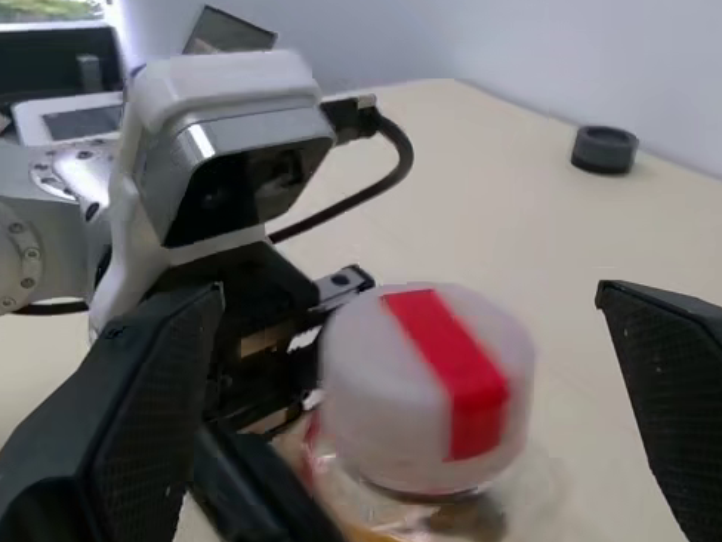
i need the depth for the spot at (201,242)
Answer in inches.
The z-distance from the camera to the spot at (201,242) is 6.8 in.
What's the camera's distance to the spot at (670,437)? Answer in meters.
From where the picture was taken, the spot at (670,437) is about 0.084 m away.
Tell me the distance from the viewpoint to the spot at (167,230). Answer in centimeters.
The spot at (167,230) has a depth from the camera of 14.7 cm.
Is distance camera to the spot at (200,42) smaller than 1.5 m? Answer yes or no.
yes
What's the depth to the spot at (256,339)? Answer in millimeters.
From the viewpoint of this photo, the spot at (256,339) is 176 mm away.
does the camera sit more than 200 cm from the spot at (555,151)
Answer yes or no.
no
